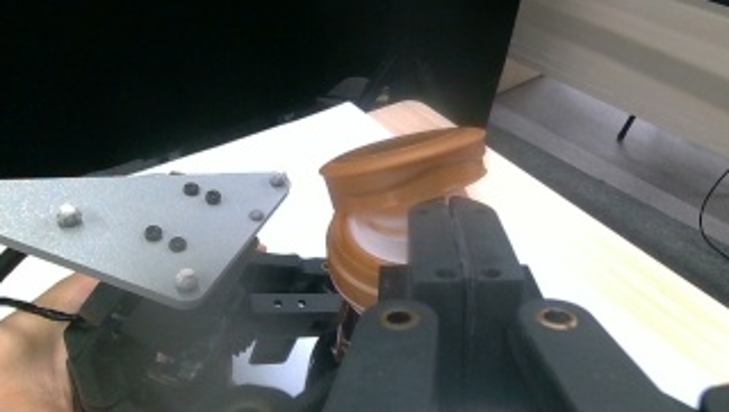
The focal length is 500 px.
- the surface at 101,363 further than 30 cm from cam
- no
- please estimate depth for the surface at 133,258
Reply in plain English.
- It's about 13.1 cm away.
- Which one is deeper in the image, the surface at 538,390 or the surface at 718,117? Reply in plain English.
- The surface at 718,117 is deeper.
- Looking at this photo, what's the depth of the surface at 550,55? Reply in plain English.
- I'd say 159.1 cm.
